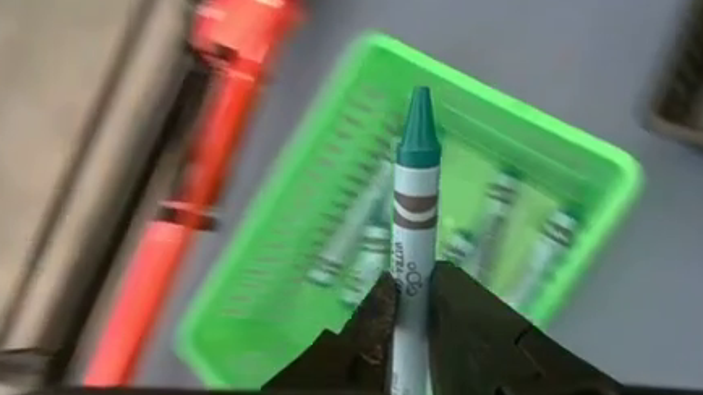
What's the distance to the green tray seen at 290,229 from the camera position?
about 229 mm
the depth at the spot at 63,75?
about 1756 mm
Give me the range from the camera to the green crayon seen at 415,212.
about 99 mm
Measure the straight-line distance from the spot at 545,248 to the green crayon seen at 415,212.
about 130 mm
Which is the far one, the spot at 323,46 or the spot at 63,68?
the spot at 63,68
